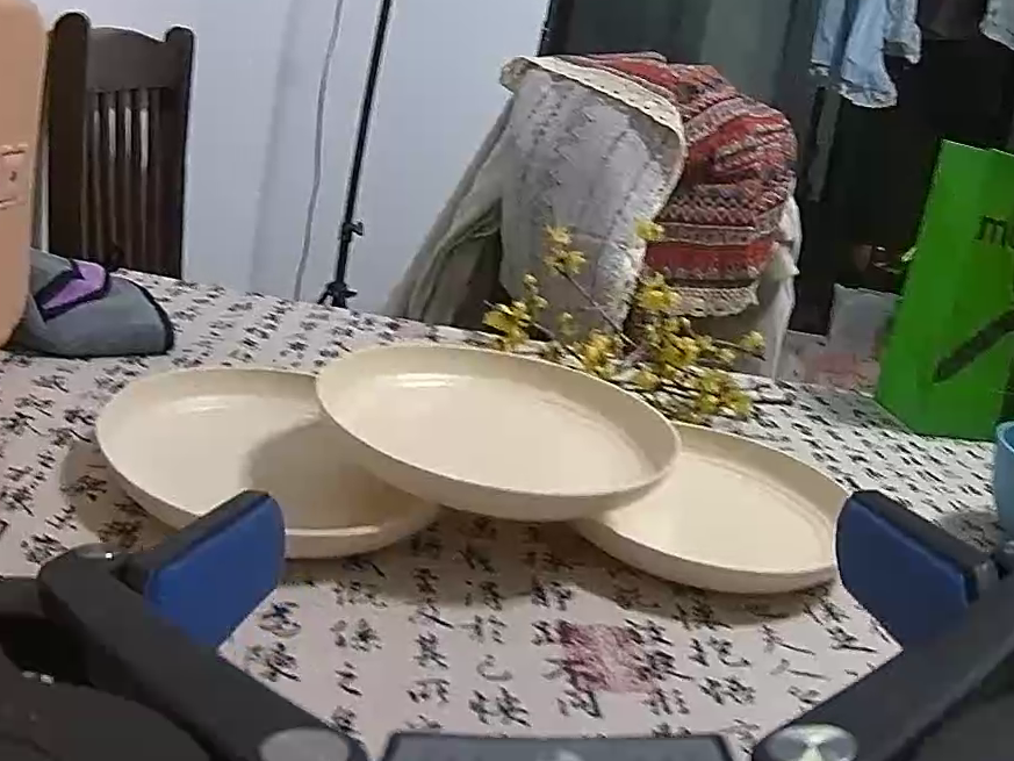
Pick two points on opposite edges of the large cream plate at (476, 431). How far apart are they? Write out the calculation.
Physical span ~ 19.7 cm
Edges: (319, 399), (669, 469)
Span in the image = sqrt((669 - 319)**2 + (469 - 399)**2) = 357 px
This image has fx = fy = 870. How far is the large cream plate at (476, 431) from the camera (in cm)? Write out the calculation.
Depth = focal length * physical span / span in the image = 870 * 19.7 / 357 = 48.0 cm
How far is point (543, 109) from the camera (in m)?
1.340
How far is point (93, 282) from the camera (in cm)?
66.4
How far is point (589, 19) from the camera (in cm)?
221.3
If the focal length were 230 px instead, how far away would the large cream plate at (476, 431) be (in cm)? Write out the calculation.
Depth = focal length * physical span / span in the image = 230 * 19.7 / 357 = 12.7 cm
